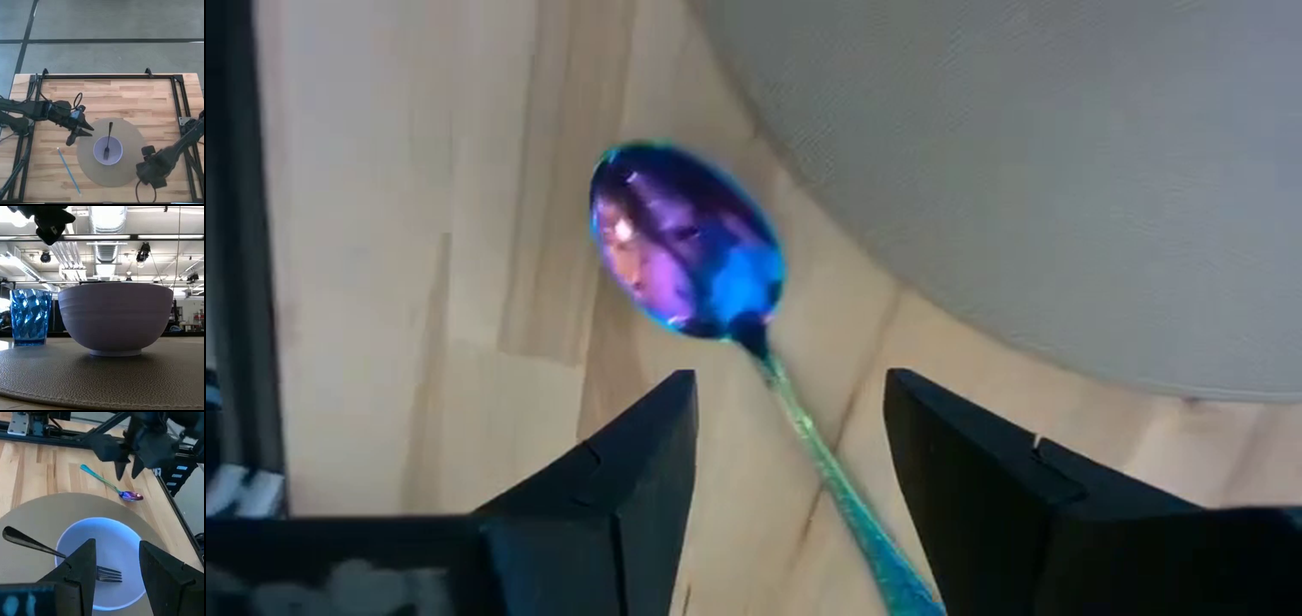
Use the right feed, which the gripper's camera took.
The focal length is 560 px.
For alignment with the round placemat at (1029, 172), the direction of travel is right.
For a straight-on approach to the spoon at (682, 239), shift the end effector 29mm left and 18mm up.
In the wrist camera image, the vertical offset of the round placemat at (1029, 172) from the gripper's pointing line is 35mm up.
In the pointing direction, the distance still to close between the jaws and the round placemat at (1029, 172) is 69mm.
